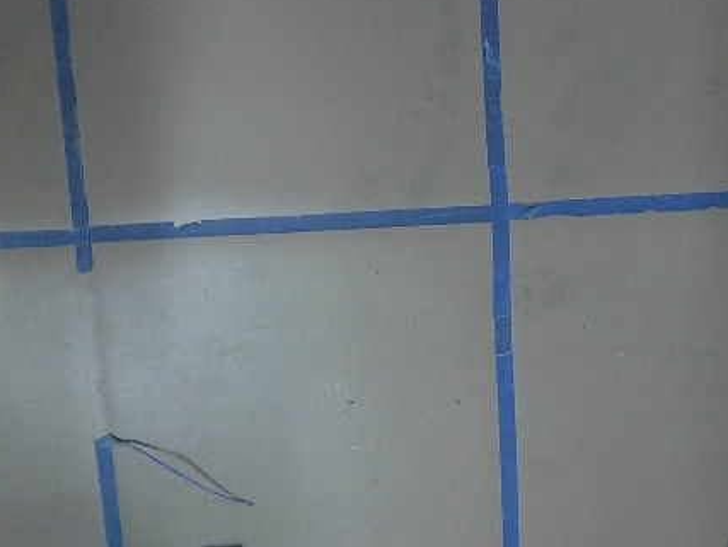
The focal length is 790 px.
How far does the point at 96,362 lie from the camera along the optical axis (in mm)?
492

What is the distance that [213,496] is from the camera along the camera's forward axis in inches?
19.61

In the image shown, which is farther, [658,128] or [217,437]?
[217,437]

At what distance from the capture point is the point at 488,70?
44.5 cm

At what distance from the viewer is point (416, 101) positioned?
451 millimetres

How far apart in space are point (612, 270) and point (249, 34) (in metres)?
0.248

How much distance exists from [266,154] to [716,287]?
0.897 ft

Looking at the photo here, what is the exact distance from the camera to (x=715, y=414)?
1.515 feet

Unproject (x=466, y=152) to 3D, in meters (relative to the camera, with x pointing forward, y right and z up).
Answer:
(0.453, 0.059, 0.070)

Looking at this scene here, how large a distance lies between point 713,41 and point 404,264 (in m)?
0.215

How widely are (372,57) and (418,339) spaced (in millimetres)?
166

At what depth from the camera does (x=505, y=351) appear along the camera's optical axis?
46.8 cm

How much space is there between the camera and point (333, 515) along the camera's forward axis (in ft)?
1.617

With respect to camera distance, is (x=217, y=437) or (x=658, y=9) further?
(x=217, y=437)

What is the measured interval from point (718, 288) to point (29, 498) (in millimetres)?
438

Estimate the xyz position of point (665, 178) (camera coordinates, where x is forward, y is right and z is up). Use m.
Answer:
(0.444, 0.173, 0.055)

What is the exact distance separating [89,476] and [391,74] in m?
0.306

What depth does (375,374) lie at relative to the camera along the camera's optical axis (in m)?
0.477

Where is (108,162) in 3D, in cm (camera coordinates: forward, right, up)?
(47.3, -14.8, 6.4)

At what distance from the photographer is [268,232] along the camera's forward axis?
1.544 ft

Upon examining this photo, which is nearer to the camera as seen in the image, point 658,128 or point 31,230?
point 658,128
